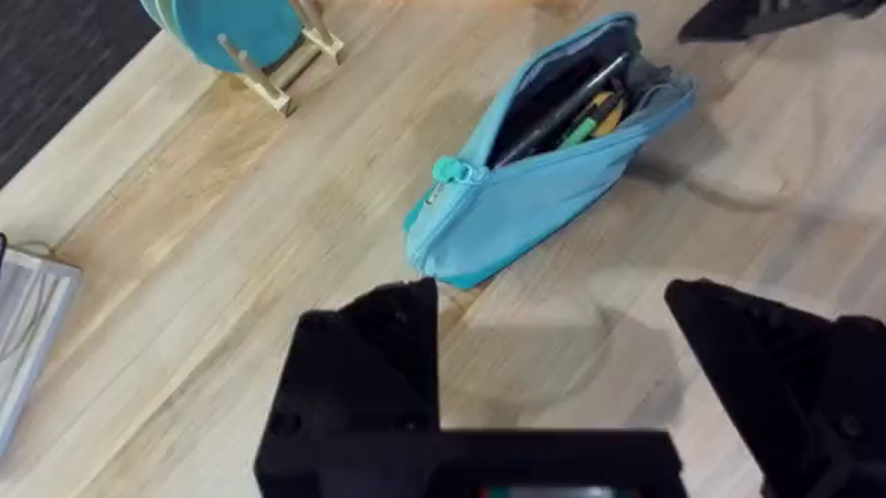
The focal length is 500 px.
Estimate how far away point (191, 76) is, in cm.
47.2
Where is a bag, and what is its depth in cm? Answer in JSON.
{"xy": [490, 209], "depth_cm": 33.4}
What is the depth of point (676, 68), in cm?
41.3
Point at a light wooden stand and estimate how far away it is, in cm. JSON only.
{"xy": [269, 85], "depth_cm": 42.1}
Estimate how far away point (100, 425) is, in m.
0.407
